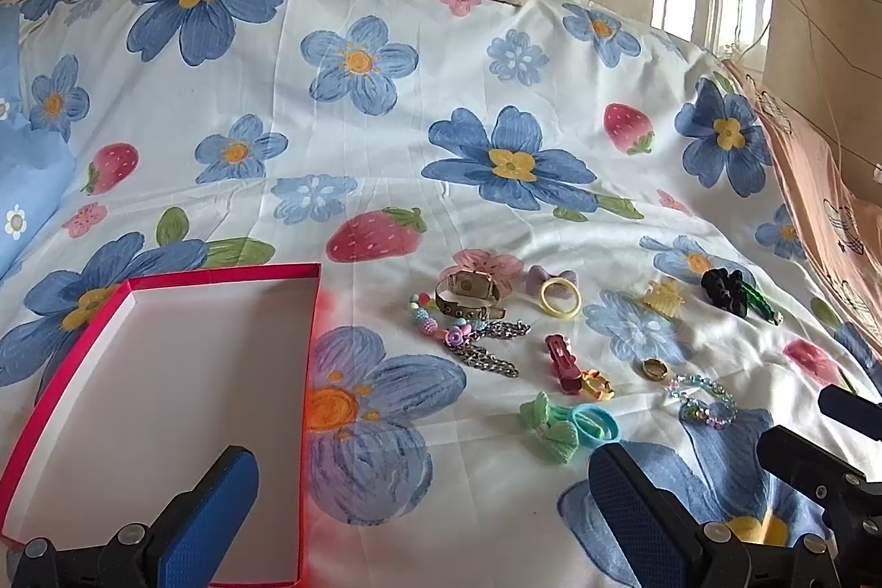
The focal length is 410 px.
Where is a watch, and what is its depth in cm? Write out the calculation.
Position in the image: (466, 284)
Endpoints: (435, 295), (500, 295)
Size in the image = 500 - 435 = 65 px
Physical size ~ 5.7 cm
Distance from the camera = focal length * physical size / size in the image = 410 * 5.7 / 65 = 36.0 cm
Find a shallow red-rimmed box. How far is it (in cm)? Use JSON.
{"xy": [189, 364], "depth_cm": 28.1}
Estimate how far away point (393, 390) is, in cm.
26.8
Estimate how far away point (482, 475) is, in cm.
20.9
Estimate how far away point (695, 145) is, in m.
0.637
